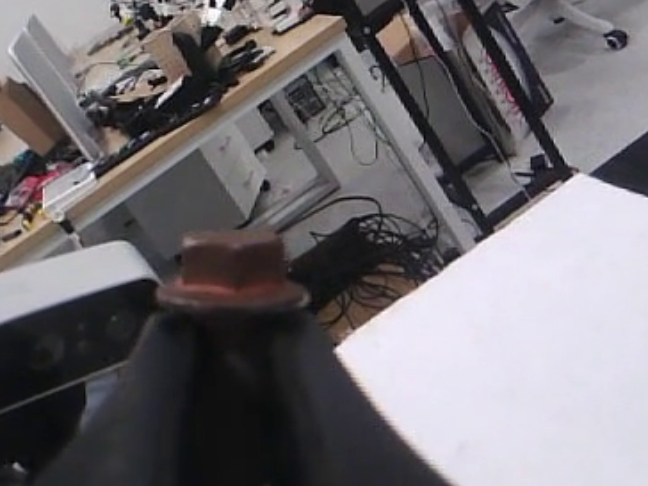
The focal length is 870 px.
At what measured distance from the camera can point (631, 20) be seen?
9.524ft

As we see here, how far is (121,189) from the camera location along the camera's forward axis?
5.736 feet

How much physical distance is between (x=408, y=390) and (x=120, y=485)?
0.60m

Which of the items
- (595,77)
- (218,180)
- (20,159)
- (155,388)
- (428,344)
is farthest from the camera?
(218,180)

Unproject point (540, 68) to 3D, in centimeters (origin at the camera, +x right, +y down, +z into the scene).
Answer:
(72.4, -58.8, 297.6)

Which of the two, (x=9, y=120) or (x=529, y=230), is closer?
(x=529, y=230)

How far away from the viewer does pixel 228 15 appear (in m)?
1.96

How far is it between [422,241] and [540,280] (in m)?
1.53

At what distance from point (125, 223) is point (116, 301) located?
3328 millimetres

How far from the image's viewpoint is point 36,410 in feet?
0.73

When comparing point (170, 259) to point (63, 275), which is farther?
point (170, 259)

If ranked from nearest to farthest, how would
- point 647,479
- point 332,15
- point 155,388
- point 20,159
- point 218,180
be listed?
point 155,388 → point 647,479 → point 332,15 → point 20,159 → point 218,180

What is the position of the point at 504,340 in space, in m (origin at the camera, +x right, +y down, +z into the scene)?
(0.126, 0.067, 0.649)

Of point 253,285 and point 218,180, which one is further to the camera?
point 218,180

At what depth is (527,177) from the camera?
7.963 feet

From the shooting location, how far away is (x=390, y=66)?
6.920ft

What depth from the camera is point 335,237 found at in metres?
2.26

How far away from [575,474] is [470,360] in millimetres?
139

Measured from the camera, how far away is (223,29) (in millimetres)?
1967

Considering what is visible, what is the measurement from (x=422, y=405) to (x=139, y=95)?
5.449ft

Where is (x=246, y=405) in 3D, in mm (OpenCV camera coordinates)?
(-10, 20, 112)

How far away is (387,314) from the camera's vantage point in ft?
2.48

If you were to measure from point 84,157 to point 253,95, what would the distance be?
0.47 m
